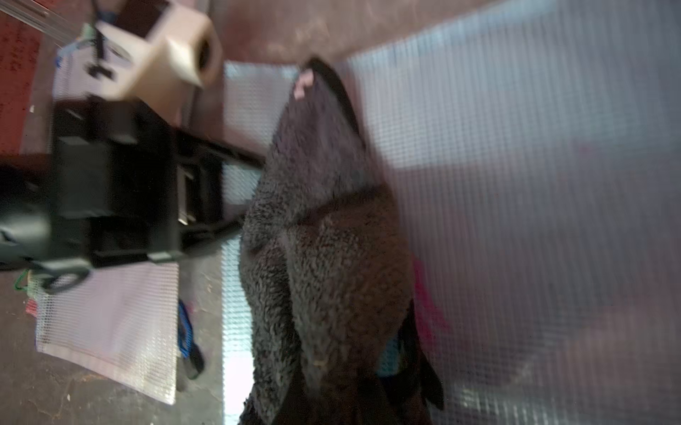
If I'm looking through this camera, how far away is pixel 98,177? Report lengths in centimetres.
9.7 centimetres

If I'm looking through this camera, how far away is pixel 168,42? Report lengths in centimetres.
13.8 centimetres

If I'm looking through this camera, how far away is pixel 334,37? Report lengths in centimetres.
16.6 centimetres

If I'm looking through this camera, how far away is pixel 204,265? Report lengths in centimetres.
19.3 centimetres

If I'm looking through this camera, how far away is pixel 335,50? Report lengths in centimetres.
16.4 centimetres

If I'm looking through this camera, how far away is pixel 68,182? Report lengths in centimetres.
9.3 centimetres

